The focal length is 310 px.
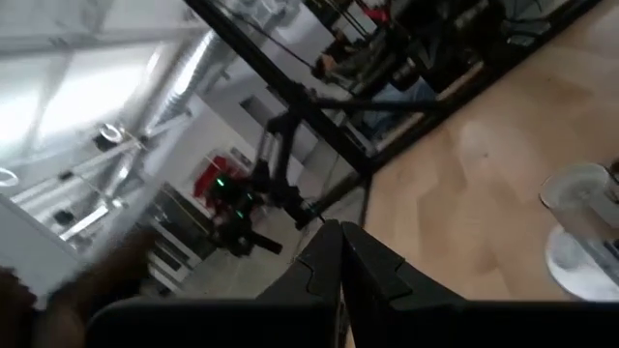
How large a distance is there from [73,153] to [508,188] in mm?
4813

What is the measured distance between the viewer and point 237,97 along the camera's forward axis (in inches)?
197.18

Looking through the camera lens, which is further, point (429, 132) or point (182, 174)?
point (182, 174)

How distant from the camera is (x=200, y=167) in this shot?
486.5 centimetres

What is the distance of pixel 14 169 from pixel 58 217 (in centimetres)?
141.1

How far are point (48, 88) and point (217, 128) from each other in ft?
6.79

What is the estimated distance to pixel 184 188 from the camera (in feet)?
16.07

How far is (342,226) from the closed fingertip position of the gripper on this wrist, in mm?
11

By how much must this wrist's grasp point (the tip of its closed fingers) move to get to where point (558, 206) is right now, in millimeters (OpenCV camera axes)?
(151, 2, 94)

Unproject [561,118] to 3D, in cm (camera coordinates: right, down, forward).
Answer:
(31.2, -7.1, 38.8)

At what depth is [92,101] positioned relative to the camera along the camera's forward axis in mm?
3613

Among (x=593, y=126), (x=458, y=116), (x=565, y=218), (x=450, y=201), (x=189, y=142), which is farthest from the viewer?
(x=189, y=142)

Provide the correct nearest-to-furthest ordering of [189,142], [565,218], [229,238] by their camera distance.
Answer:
1. [565,218]
2. [229,238]
3. [189,142]

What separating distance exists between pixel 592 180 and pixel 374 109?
528 mm

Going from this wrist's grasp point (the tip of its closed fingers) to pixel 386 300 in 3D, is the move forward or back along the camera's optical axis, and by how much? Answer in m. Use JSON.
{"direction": "back", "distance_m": 0.048}

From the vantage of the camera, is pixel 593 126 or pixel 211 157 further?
pixel 211 157

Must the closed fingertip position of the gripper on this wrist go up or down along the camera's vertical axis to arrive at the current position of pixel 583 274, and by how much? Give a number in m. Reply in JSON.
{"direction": "down", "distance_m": 0.053}

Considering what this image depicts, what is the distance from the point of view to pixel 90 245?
461.7cm

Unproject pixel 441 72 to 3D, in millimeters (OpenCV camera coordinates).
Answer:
(196, -155, 472)

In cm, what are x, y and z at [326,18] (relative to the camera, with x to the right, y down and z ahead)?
(21.5, -222.0, 443.8)

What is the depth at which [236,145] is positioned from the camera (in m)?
4.84

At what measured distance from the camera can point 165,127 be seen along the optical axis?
15.469ft

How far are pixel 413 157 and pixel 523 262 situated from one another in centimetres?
40.1

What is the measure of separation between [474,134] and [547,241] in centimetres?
28.7

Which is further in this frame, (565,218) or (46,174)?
(46,174)

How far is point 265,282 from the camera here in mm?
3052

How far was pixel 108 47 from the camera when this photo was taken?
2.93m
